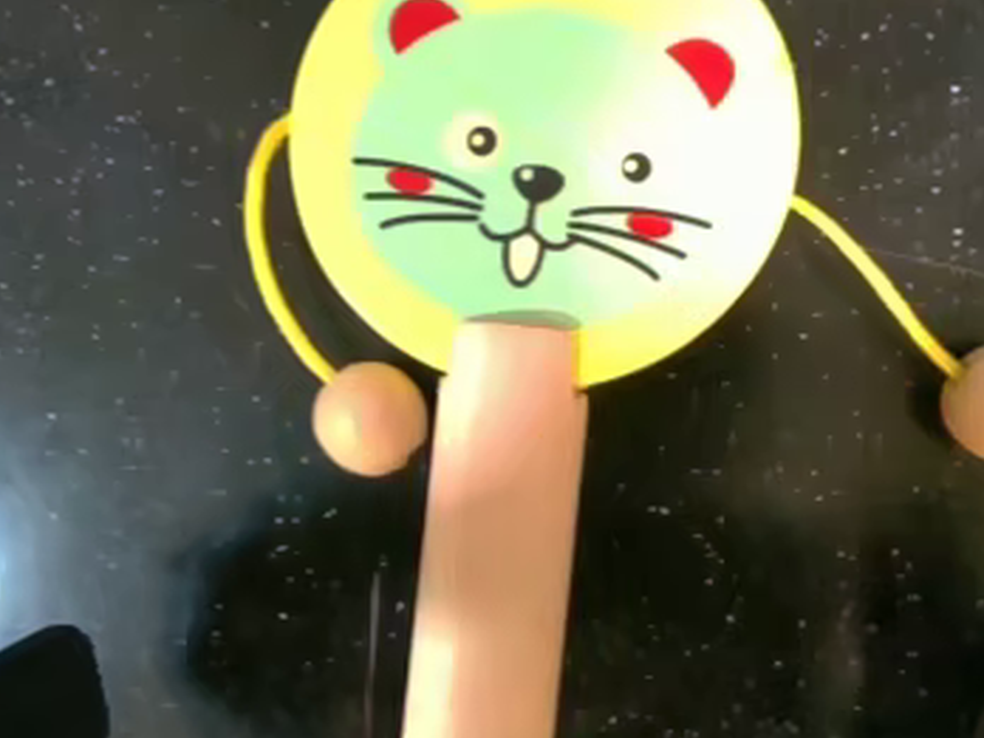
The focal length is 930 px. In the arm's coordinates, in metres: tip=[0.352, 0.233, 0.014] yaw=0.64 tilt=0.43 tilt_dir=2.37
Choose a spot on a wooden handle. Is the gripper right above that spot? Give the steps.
Wooden handle: at (496, 615)
Where the gripper would land: (546, 652)
Gap right in the image: about -0.003 m
Gap up in the image: about 0.009 m
Image right, in the arm's axes = (cos(yaw), sin(yaw)) = (cos(0.64), sin(0.64)) = (0.802, 0.597)
Image up, in the arm's axes = (-sin(yaw), cos(yaw)) = (-0.597, 0.802)
Move = gap right * image right + gap up * image up = -0.003 * (0.802, 0.597) + 0.009 * (-0.597, 0.802) = (-0.008, 0.005) m
Goal = tip + move = (0.352, 0.233) + (-0.008, 0.005) = (0.344, 0.238) m
Distance to move = sqrt((-0.008)^2 + 0.005^2) = 0.009 m
Lined up (within 0.02 m)? 0.009 < 0.02, so yes
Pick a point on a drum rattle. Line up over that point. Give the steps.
Drum rattle: at (544, 134)
Where the gripper would land: (546, 652)
Gap right in the image: about 0.000 m
Gap up in the image: about 0.051 m
Image right, in the arm's axes = (cos(yaw), sin(yaw)) = (cos(0.64), sin(0.64)) = (0.802, 0.597)
Image up, in the arm's axes = (-sin(yaw), cos(yaw)) = (-0.597, 0.802)
Move = gap right * image right + gap up * image up = 0.000 * (0.802, 0.597) + 0.051 * (-0.597, 0.802) = (-0.030, 0.041) m
Goal = tip + move = (0.352, 0.233) + (-0.030, 0.041) = (0.322, 0.274) m
Distance to move = sqrt((-0.030)^2 + 0.041^2) = 0.051 m
Lined up already (within 0.02 m)? 0.051 >= 0.02, so no
